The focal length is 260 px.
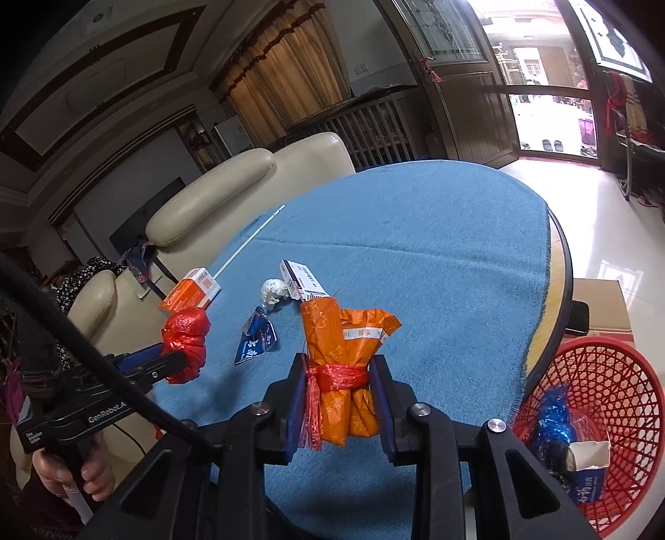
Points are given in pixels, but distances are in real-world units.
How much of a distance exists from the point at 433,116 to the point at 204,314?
74.44 inches

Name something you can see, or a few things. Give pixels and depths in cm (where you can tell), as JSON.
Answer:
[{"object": "red mesh basket", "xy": [615, 370]}, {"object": "cardboard box", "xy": [603, 303]}, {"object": "red bag", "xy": [185, 345], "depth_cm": 20.3}, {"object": "blue wrapper", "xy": [256, 341], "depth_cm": 35.4}]

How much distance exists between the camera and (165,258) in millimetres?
676

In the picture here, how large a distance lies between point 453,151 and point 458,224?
1.627m

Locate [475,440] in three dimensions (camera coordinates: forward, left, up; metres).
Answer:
(0.063, -0.044, -0.047)

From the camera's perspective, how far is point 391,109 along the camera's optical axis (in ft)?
5.318

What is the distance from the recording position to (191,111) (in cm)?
317.9

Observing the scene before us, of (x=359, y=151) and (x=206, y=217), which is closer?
(x=206, y=217)

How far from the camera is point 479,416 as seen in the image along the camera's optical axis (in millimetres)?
165

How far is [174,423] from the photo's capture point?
5.2 cm

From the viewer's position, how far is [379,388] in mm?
91

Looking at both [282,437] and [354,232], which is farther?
[354,232]

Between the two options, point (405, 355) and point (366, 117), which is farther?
point (366, 117)

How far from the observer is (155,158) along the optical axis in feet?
10.283

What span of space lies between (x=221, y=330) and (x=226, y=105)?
16.164 feet

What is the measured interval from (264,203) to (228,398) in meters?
0.737

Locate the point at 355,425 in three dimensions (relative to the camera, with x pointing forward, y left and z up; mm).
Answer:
(104, -8, -60)

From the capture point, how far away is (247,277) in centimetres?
54.1
